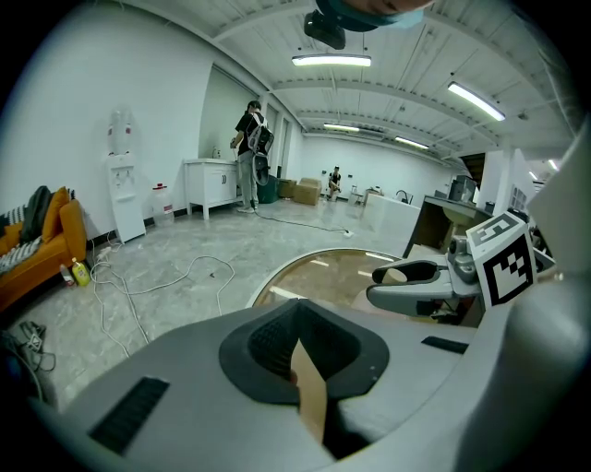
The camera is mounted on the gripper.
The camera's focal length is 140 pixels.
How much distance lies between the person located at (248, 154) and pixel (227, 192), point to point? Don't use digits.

Two feet.

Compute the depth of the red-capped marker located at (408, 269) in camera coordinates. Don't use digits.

Can't see any red-capped marker.

